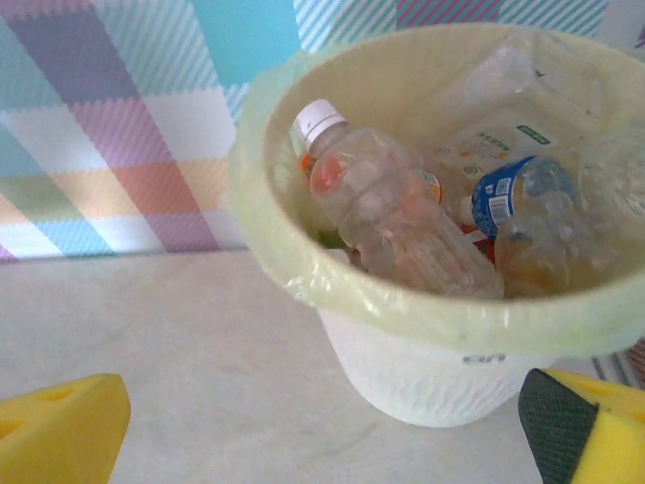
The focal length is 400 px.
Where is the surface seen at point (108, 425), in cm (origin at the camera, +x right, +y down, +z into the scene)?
(-4.6, 4.0, 8.6)

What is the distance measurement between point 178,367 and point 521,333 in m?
0.429

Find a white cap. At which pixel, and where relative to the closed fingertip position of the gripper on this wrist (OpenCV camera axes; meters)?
[319, 120], offset (0.000, -0.121, 0.183)

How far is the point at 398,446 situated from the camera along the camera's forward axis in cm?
40.5

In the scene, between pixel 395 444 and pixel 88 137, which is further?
pixel 88 137

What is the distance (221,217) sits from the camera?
553 millimetres

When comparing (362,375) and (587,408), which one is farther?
(362,375)

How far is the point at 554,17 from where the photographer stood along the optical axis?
0.341 meters

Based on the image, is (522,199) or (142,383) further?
(142,383)

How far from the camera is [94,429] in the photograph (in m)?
0.081

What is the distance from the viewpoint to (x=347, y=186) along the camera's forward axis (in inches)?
10.42

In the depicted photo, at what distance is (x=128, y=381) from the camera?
0.487 m

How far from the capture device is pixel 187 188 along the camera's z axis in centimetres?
51.2

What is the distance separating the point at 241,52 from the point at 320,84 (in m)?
0.114

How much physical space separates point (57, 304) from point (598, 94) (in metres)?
0.682

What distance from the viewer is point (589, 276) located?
0.658ft

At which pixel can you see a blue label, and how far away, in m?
(509, 197), 0.282 m

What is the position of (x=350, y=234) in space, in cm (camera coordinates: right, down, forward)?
(2.2, -0.6, 26.7)

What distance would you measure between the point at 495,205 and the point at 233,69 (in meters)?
0.273
